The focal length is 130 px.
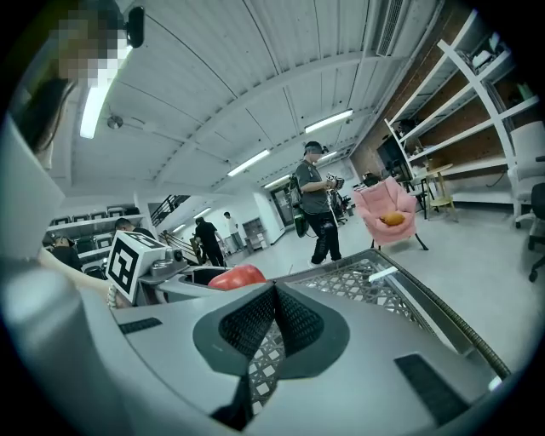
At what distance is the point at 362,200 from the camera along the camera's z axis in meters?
1.577

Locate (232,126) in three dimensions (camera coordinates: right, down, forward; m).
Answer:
(-0.830, -1.829, 2.190)

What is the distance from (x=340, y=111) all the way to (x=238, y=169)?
3202 millimetres

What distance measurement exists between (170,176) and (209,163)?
3.509 feet

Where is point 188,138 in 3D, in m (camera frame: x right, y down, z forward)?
(-1.596, -1.495, 1.930)

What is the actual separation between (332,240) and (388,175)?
368.7 centimetres

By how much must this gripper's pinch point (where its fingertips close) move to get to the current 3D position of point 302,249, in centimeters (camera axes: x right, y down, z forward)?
(74.7, 74.2, 305.7)

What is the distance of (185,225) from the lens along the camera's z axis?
5.114 meters

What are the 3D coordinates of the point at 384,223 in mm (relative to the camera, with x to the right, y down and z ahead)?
(1206, 63, 1143)

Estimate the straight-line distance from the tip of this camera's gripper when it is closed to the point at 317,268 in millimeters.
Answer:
464

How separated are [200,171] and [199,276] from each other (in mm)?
3845

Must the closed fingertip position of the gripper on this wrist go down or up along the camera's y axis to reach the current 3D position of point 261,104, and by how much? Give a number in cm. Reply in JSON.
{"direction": "up", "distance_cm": 214.5}

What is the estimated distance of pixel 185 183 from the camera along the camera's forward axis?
3.360m

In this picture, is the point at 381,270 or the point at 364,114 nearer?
the point at 381,270

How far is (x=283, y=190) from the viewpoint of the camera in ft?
17.228

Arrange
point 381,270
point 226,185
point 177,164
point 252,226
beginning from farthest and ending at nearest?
1. point 252,226
2. point 226,185
3. point 177,164
4. point 381,270

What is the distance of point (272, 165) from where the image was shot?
15.273ft

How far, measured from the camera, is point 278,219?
5551 mm

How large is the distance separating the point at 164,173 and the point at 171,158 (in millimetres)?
393

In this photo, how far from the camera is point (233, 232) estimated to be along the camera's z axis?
4.986 m

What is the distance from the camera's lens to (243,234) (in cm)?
511.3

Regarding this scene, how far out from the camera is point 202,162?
285.4cm

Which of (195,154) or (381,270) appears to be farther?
(195,154)

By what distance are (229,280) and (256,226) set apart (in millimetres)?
4914

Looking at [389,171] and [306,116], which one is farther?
[389,171]

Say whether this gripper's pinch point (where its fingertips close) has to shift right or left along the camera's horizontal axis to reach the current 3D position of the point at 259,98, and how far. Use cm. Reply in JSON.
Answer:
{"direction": "left", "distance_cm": 21.3}

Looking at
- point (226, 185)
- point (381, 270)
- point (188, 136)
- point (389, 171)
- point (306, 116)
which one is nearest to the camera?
point (381, 270)
